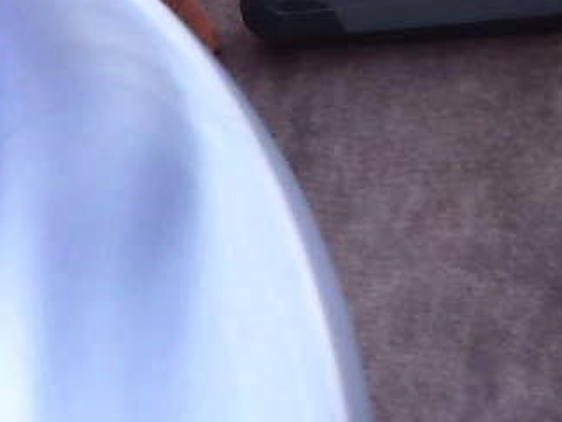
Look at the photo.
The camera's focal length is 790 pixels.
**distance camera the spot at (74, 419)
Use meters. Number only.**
0.186

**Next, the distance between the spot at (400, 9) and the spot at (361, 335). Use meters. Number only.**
0.108

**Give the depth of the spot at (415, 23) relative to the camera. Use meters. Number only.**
0.259

